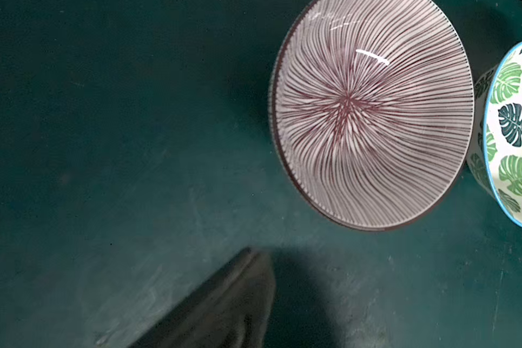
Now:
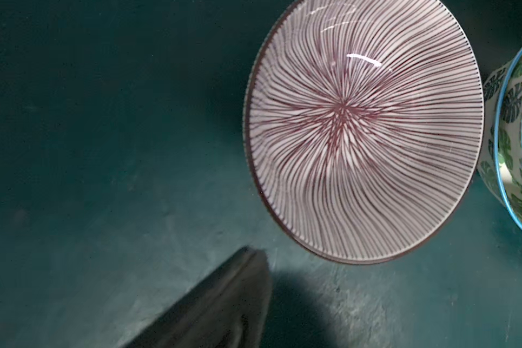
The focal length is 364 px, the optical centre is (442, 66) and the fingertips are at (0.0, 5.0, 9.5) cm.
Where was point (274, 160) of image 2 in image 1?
[289, 139]
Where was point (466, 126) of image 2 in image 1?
[458, 118]
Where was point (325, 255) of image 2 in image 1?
[335, 218]
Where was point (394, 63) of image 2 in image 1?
[395, 60]
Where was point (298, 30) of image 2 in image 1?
[313, 27]
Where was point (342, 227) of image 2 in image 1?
[347, 200]
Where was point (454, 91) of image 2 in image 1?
[448, 87]
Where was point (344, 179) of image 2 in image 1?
[348, 162]
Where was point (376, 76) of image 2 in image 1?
[379, 72]
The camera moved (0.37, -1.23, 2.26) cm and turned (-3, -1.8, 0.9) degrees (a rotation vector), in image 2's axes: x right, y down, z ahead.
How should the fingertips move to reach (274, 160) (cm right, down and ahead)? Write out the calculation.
In image 1: (289, 139)
Lens distortion: small
Without the rotation = (289, 139) rotated by (3, 1.8, -0.9) degrees = (305, 121)
Shift in y = 121 − 160 = -39 px
Pixels from centre = 121 − 66 = 55 px
Depth = (focal length × move down − pixels from centre × move ahead) ÷ shift = (364 × (-1.23) − 55 × 2.26) ÷ (-39) = (-447.72 − 124.3) ÷ (-39) = -572.02 ÷ (-39) = 14.7 cm
Right of the camera ≈ -6.8 cm
Down from the camera ≈ 3.5 cm
Offset = (right, down, depth) − fingertips = (-6.8, 3.5, 14.7) − (0.0, 5.0, 9.5) = (-6.8, -1.5, 5.2) cm
Between the fingers? no
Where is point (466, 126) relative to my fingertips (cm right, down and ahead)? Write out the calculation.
In image 1: (458, 118)
Lens distortion: small
Without the rotation = (458, 118) rotated by (3, 1.8, -0.9) degrees = (470, 98)
Shift in y = 98 − 126 = -28 px
Pixels from centre = 98 − 66 = 32 px
Depth = (focal length × move down − pixels from centre × move ahead) ÷ shift = (364 × (-1.23) − 32 × 2.26) ÷ (-28) = (-447.72 − 72.32) ÷ (-28) = -520.04 ÷ (-28) = 18.6 cm
Right of the camera ≈ 1.2 cm
Down from the camera ≈ 2.9 cm
Offset = (right, down, depth) − fingertips = (1.2, 2.9, 18.6) − (0.0, 5.0, 9.5) = (1.2, -2.1, 9.1) cm
Between the fingers? no
